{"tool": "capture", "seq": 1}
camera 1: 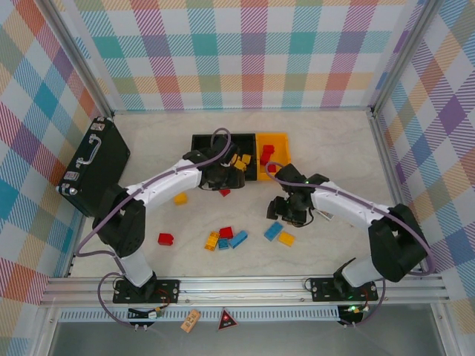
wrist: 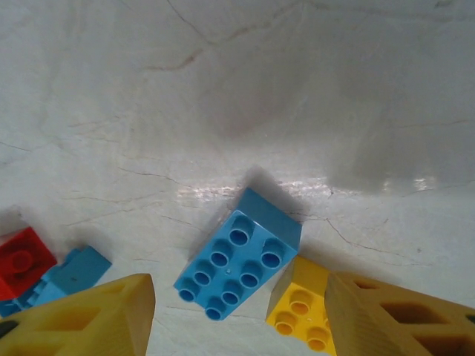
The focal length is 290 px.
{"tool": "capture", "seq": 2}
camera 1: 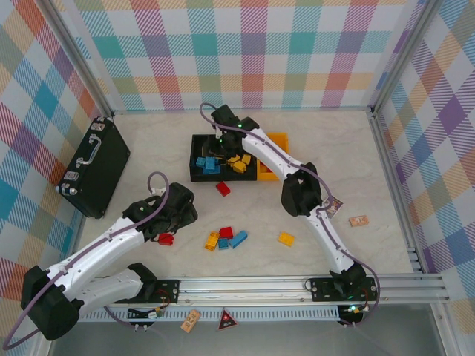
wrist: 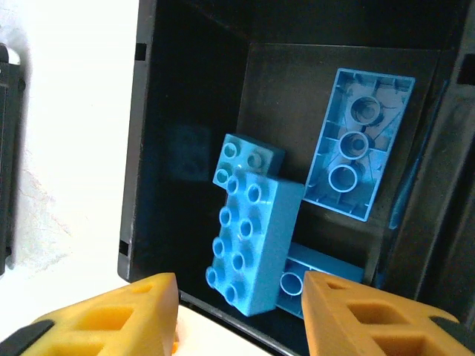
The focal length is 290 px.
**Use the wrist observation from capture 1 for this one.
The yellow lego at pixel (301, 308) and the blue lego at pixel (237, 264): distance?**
around 0.035 m

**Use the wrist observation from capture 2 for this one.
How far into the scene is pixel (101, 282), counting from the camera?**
around 0.289 m

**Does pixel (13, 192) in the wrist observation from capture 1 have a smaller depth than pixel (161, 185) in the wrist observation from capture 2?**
no

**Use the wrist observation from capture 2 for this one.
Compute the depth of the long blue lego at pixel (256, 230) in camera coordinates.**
around 0.139 m

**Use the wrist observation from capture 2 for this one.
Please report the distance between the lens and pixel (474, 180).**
around 0.069 m

